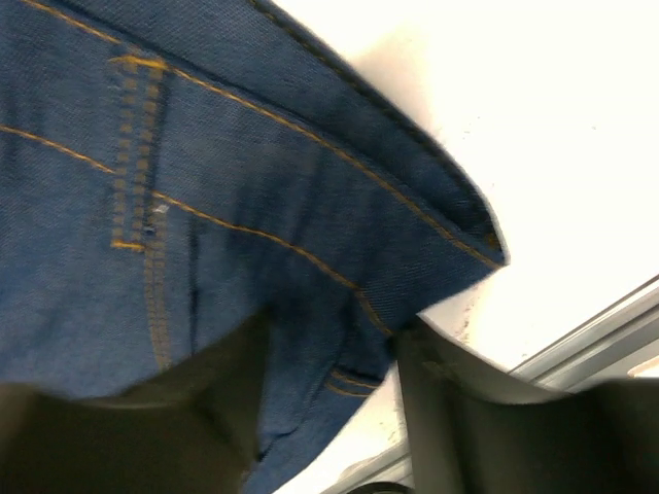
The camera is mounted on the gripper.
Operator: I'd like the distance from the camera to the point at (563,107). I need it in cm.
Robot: about 11 cm
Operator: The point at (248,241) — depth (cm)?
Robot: about 12 cm
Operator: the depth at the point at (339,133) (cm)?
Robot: about 10 cm
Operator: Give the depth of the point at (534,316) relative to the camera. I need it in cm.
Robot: about 15 cm
